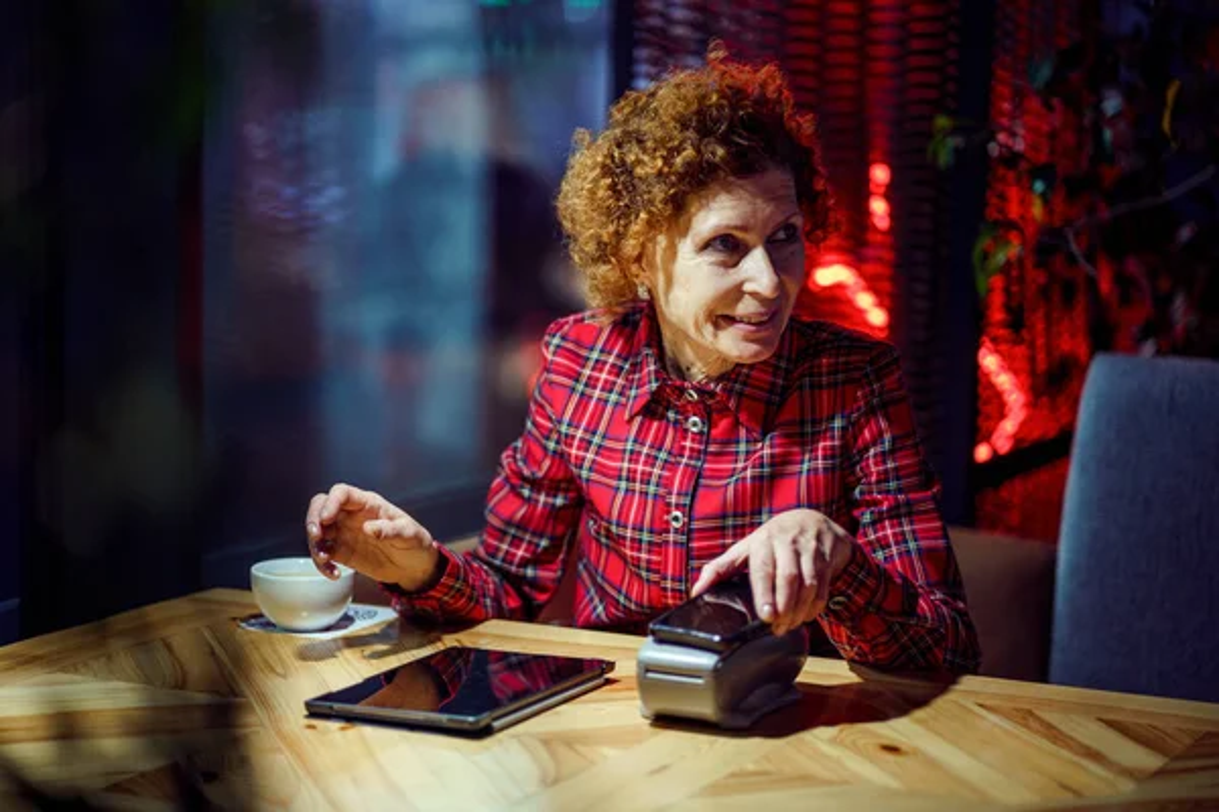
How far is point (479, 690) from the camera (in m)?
1.25
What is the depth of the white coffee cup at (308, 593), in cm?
152.2
